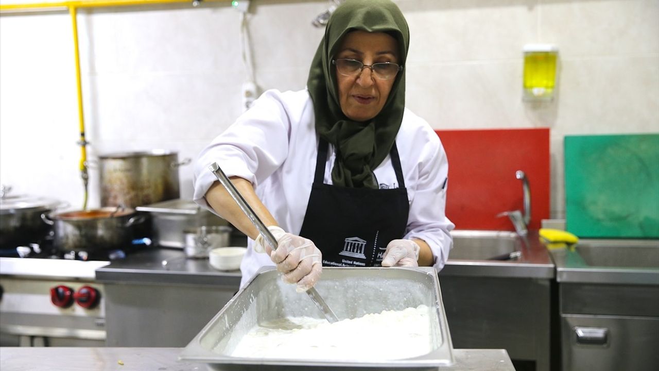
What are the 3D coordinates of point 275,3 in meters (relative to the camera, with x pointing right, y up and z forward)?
(-0.26, 0.87, 2.79)

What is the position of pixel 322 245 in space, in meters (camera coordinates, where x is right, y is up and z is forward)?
(-0.02, -0.17, 1.63)

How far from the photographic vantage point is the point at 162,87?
2.92 metres

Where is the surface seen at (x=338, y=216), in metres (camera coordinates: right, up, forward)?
(0.03, -0.09, 1.62)

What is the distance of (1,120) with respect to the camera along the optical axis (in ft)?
10.1

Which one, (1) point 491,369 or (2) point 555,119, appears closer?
(1) point 491,369

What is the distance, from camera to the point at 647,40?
251cm

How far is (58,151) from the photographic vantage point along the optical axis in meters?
3.05

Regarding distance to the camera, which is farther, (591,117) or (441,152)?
(591,117)

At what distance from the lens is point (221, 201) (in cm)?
139

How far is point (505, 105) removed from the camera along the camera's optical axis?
2.64 meters

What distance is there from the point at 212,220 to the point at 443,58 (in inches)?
50.9

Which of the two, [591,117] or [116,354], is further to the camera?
[591,117]

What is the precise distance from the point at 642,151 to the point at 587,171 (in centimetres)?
24

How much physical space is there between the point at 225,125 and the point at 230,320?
2.03 metres

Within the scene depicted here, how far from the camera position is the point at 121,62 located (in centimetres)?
294

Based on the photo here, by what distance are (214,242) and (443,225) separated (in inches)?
42.1

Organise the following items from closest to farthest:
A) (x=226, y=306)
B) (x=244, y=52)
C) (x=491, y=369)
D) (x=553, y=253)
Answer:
(x=226, y=306)
(x=491, y=369)
(x=553, y=253)
(x=244, y=52)

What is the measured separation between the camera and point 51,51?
3.00m

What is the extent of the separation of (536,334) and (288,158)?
1138 mm

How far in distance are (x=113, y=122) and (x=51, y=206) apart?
1.73 feet

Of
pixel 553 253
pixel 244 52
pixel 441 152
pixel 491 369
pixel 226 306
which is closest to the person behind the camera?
pixel 226 306

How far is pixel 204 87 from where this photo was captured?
2.89 m
